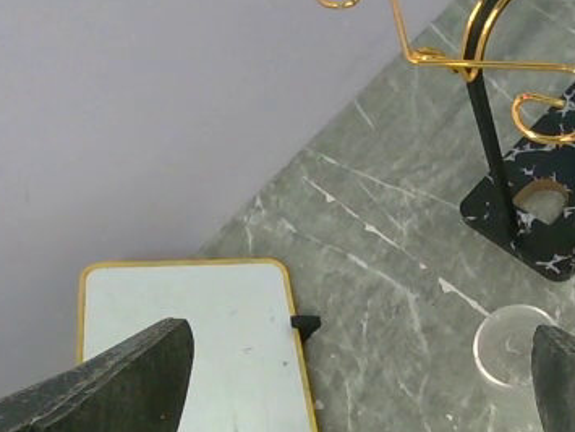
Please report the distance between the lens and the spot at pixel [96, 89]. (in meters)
It's roughly 0.636 m from the lens.
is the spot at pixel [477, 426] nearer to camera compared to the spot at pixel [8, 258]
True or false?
true
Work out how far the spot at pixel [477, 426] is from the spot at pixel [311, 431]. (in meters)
They're about 0.153 m apart.
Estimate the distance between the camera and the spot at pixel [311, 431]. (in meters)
Somewhere near 0.585 m.
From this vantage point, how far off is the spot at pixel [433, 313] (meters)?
Close to 0.626 m.
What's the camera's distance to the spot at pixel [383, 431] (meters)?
Approximately 0.583 m.
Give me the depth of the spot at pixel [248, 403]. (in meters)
Roughly 0.595 m.
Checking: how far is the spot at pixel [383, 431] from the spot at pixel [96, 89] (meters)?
About 0.424 m, straight-line.
